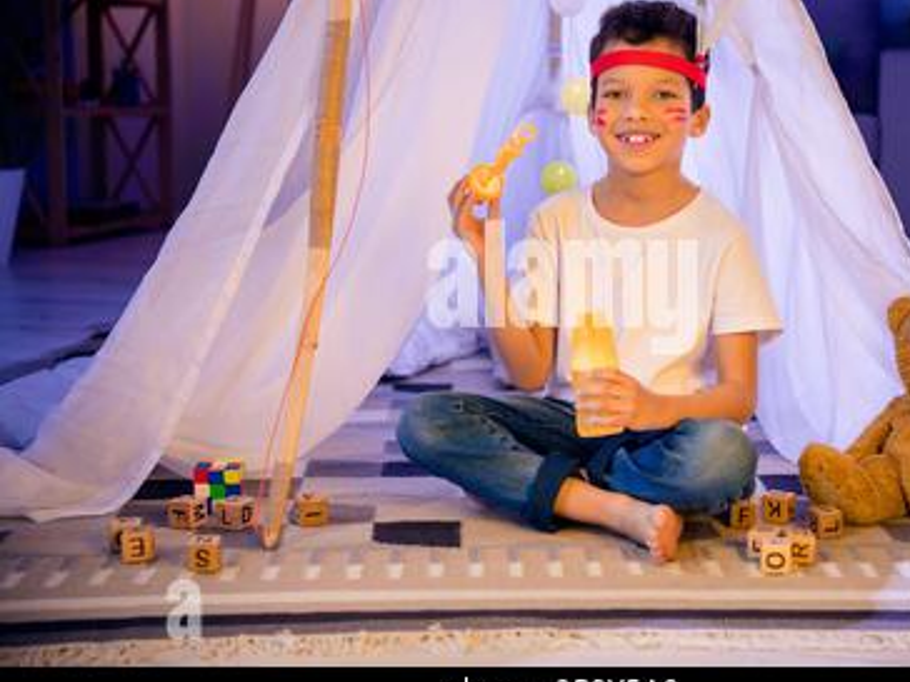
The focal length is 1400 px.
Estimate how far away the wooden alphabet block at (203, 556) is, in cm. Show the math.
Opposite edges: (205, 533), (205, 575)
True span ≈ 4.3 cm
Span in pixels = 575 − 533 = 42 px
Distance = focal length × true span ÷ span in pixels = 1400 × 4.3 ÷ 42 = 143.3 cm
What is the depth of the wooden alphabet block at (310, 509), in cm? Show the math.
Opposite edges: (294, 509), (330, 509)
True span ≈ 4.2 cm
Span in pixels = 330 − 294 = 36 px
Distance = focal length × true span ÷ span in pixels = 1400 × 4.2 ÷ 36 = 163.3 cm
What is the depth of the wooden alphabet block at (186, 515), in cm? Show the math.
Opposite edges: (166, 512), (207, 512)
True span ≈ 4.8 cm
Span in pixels = 207 − 166 = 41 px
Distance = focal length × true span ÷ span in pixels = 1400 × 4.8 ÷ 41 = 163.9 cm
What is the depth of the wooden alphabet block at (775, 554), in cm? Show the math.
Opposite edges: (775, 536), (775, 574)
True span ≈ 4.0 cm
Span in pixels = 574 − 536 = 38 px
Distance = focal length × true span ÷ span in pixels = 1400 × 4.0 ÷ 38 = 147.4 cm
